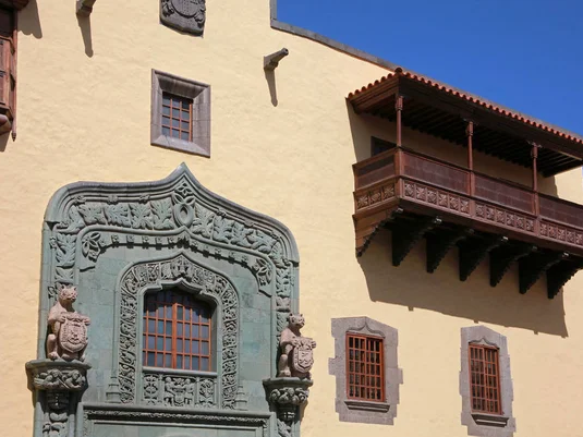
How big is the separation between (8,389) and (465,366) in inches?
370

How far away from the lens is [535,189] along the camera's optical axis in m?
21.1

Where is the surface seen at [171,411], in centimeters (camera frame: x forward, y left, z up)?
(1608, 184, -296)

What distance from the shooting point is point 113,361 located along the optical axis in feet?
51.7

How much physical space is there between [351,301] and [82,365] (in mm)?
5753

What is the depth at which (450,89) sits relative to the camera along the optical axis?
19958 millimetres

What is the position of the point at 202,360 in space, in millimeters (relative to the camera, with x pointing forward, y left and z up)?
(16951, 1445, -2291)

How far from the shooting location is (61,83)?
16.3 meters

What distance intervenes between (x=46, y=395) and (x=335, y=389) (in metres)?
5.45

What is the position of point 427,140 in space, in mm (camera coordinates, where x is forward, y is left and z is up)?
(21320, -2776, 1599)

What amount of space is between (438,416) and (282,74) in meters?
7.02

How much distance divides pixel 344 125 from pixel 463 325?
4623 mm

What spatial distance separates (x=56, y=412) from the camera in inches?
587

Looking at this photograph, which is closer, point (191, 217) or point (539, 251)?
point (191, 217)

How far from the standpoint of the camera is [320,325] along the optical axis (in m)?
18.4

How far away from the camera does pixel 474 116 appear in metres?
20.4

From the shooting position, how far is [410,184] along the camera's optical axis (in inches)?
741

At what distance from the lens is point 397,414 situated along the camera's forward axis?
1901 centimetres

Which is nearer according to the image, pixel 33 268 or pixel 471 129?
pixel 33 268

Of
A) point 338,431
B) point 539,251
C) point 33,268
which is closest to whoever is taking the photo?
point 33,268

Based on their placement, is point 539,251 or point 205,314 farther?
point 539,251

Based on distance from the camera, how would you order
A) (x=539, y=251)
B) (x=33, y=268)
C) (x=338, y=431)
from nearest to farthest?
(x=33, y=268)
(x=338, y=431)
(x=539, y=251)

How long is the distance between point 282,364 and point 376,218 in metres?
3.43
